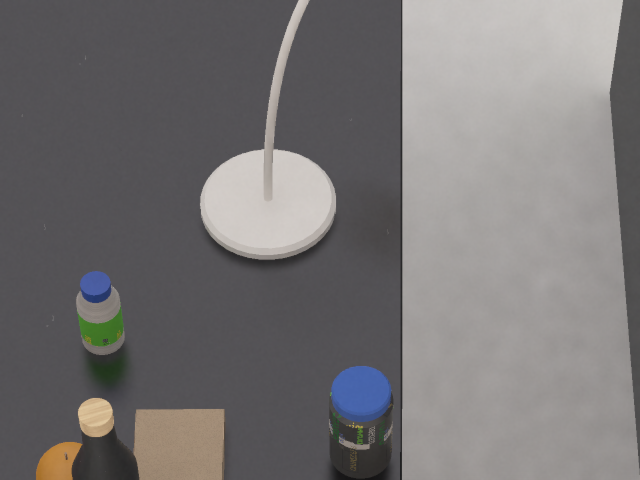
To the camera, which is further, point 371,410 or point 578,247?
point 578,247

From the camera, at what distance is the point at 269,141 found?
2.23 metres

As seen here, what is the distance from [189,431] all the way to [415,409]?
40.31 inches

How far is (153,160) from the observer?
2.36 m

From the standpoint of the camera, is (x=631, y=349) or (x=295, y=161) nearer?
(x=295, y=161)

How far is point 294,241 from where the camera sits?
2.26 metres

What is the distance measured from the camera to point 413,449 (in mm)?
3056

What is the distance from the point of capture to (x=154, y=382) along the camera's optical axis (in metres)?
2.18

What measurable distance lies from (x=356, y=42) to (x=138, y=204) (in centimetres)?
33.6

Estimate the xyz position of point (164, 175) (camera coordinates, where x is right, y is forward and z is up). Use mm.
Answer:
(-170, 2343, 70)

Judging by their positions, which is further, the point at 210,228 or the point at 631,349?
the point at 631,349

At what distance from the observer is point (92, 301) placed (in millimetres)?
2137

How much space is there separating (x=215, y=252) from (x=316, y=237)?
0.11 meters

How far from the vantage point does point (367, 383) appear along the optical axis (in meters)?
2.03

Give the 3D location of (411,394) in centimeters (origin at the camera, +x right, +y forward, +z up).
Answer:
(13.3, 311.4, -22.4)

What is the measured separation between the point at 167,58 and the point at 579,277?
3.307 feet

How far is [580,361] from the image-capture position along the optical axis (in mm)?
3147
